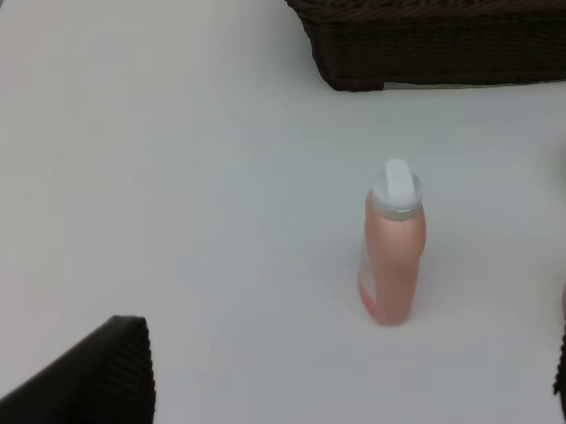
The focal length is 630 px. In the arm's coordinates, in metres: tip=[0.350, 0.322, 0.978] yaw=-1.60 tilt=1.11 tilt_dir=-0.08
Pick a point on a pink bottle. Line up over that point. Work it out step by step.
Pink bottle: pixel (395, 252)
Going straight down, the gripper lands: below the image
Gap right in the image ~ 0.045 m
Gap up in the image ~ 0.133 m
Image right, in the arm's axes = (cos(yaw), sin(yaw)) = (cos(-1.60), sin(-1.60)) = (-0.029, -1.000)
Image up, in the arm's axes = (-sin(yaw), cos(yaw)) = (1.000, -0.029)
Move = gap right * image right + gap up * image up = 0.045 * (-0.029, -1.000) + 0.133 * (1.000, -0.029) = (0.132, -0.049) m
New position = tip + move = (0.350, 0.322) + (0.132, -0.049) = (0.482, 0.273) m
Distance to move = sqrt(0.132**2 + (-0.049)**2) = 0.141 m
Lined up to begin with (within 0.02 m)? 0.141 >= 0.02, so no
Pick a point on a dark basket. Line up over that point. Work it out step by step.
Dark basket: pixel (458, 50)
Going straight down, the gripper lands: below the image
Gap right in the image ~ 0.111 m
Gap up in the image ~ 0.340 m
Image right, in the arm's axes = (cos(yaw), sin(yaw)) = (cos(-1.60), sin(-1.60)) = (-0.029, -1.000)
Image up, in the arm's axes = (-sin(yaw), cos(yaw)) = (1.000, -0.029)
Move = gap right * image right + gap up * image up = 0.111 * (-0.029, -1.000) + 0.340 * (1.000, -0.029) = (0.337, -0.121) m
New position = tip + move = (0.350, 0.322) + (0.337, -0.121) = (0.687, 0.201) m
Distance to move = sqrt(0.337**2 + (-0.121)**2) = 0.358 m
Lined up to begin with (within 0.02 m)? 0.358 >= 0.02, so no
